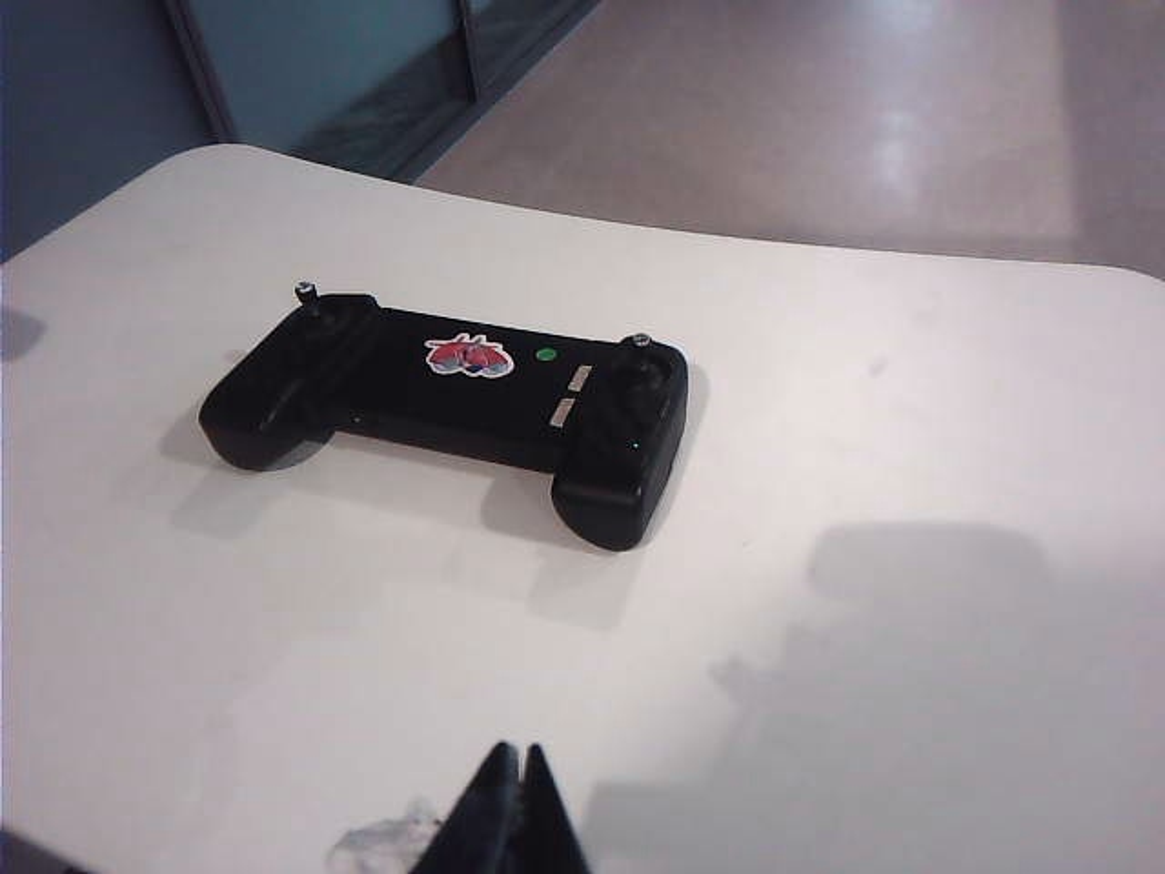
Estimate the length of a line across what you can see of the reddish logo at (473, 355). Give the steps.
True size ≈ 4.3 cm
Edge pixels: (426, 355), (510, 355)
Size in the image = 510 − 426 = 84 px
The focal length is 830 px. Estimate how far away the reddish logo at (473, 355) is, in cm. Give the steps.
Depth = focal length × true size / size in the image = 830 × 4.3 / 84 = 42.5 cm
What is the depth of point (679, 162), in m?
2.129
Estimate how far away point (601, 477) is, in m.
0.337
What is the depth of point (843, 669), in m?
0.312
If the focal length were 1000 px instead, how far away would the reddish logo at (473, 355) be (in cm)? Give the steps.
Depth = focal length × true size / size in the image = 1000 × 4.3 / 84 = 51.2 cm
